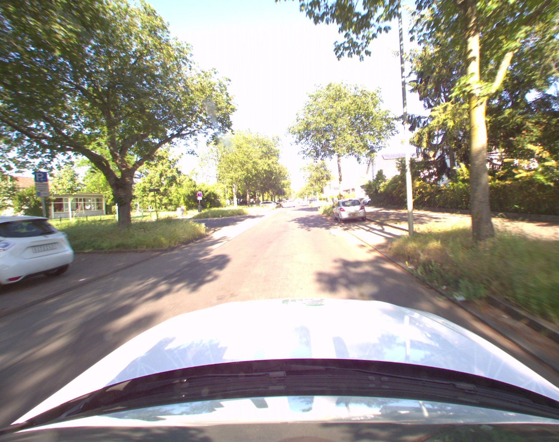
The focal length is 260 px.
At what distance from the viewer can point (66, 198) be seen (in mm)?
47110

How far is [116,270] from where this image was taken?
24.6ft

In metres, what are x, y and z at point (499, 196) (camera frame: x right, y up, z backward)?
(10.23, 1.08, -11.41)

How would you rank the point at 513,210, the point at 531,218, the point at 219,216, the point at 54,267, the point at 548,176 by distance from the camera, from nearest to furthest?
1. the point at 54,267
2. the point at 548,176
3. the point at 531,218
4. the point at 513,210
5. the point at 219,216

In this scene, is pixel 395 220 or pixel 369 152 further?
pixel 369 152

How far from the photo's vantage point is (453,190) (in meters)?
15.3

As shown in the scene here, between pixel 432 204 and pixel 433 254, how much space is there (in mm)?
14917

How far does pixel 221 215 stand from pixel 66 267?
2194cm

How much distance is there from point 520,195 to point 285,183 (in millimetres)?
61254

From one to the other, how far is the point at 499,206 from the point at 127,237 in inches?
647

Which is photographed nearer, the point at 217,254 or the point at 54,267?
the point at 54,267

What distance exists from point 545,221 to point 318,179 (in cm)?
4211

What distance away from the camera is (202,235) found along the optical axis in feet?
43.3

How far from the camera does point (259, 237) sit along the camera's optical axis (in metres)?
11.3

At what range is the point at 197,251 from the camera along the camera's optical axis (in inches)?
357

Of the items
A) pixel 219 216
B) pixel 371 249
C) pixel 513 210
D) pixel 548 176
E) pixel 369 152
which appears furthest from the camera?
pixel 219 216

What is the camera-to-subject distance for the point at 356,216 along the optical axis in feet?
51.4

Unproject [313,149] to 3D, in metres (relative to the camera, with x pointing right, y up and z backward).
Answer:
(2.85, 5.96, -21.53)

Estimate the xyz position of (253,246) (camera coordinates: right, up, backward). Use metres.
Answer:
(-0.83, -0.84, -9.00)

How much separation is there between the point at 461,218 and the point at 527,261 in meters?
9.69

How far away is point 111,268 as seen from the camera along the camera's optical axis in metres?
7.62

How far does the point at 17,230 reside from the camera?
233 inches
